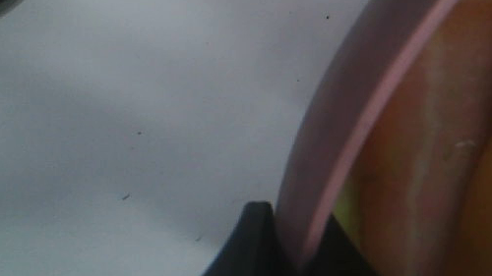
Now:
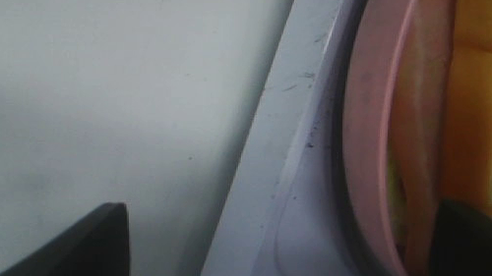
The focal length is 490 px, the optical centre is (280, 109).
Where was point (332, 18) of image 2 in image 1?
out of view
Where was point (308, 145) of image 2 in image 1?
out of view
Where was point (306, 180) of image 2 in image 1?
out of view
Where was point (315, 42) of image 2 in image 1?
out of view
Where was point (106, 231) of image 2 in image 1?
on the gripper
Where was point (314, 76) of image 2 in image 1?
out of view
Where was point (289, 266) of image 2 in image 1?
out of view
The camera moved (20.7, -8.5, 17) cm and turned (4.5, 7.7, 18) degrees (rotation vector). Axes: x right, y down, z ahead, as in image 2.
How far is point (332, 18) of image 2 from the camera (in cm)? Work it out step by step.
Match in image 1: out of view, so can't triangulate
Depth by eye ≈ 19.5 cm
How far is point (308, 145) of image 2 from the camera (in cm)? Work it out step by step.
Match in image 1: out of view, so can't triangulate
Depth by eye ≈ 20.6 cm
